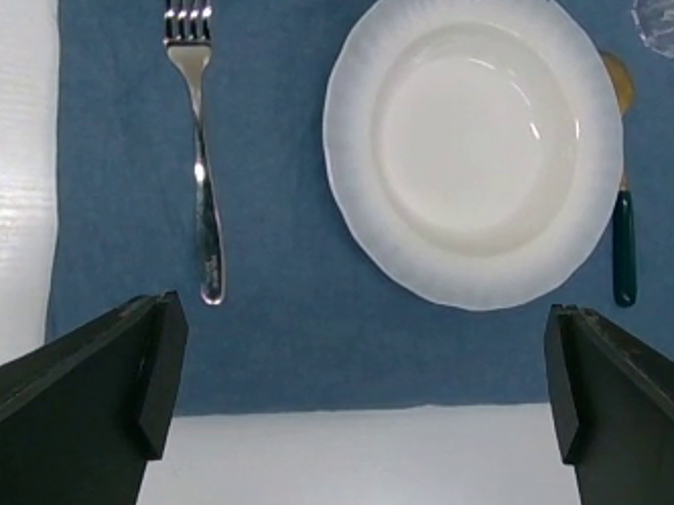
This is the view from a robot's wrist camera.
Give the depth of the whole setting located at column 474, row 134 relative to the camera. 51.0 centimeters
